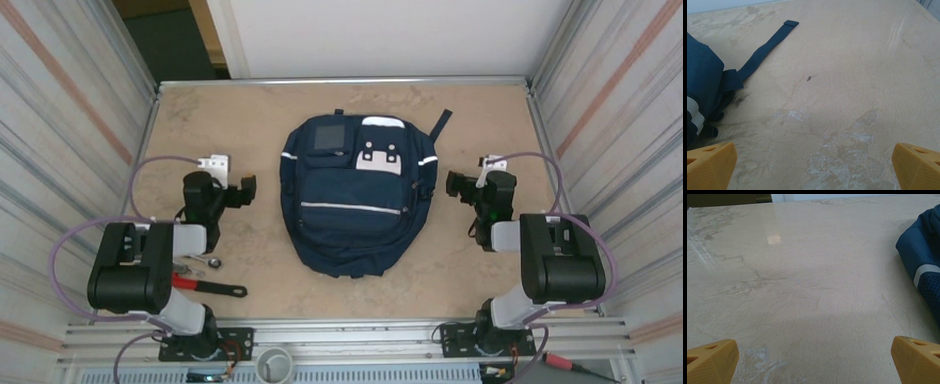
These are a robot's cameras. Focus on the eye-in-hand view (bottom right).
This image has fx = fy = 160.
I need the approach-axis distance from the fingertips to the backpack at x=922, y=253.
12.1 cm from the fingertips.
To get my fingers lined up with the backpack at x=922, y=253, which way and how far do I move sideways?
Just about 13.1 cm right.
